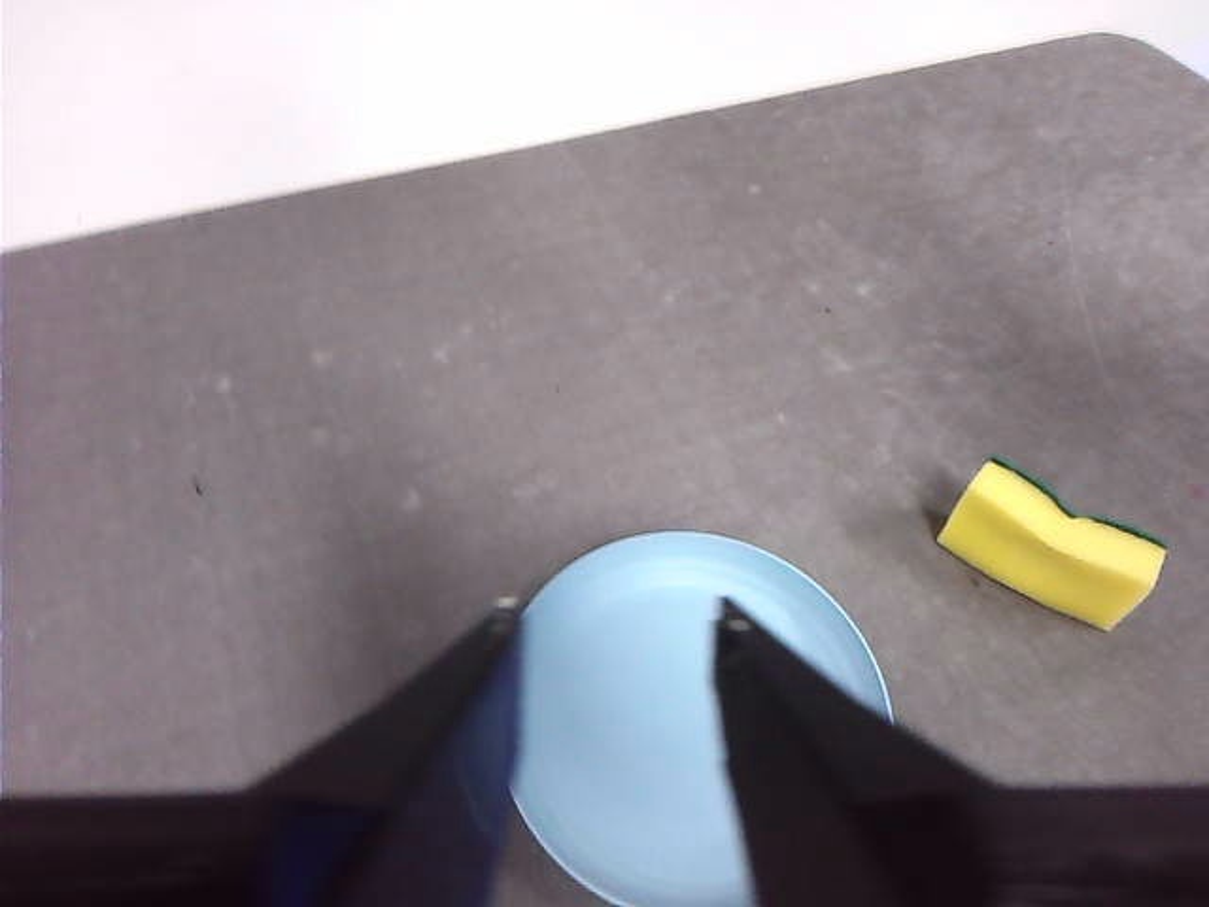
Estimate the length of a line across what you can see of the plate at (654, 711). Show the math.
Physical size ≈ 20.4 cm
Edges: (559, 865), (783, 560)
Apparent size = √((783 − 559)² + (865 − 560)²) = 378 px
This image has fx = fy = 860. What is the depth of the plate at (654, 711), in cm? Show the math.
Distance = focal length × physical size / apparent size = 860 × 20.4 / 378 = 46.4 cm
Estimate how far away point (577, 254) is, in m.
0.70
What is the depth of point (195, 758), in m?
0.43
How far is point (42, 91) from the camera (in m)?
0.59
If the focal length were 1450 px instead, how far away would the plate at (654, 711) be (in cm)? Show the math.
Distance = focal length × physical size / apparent size = 1450 × 20.4 / 378 = 78.3 cm
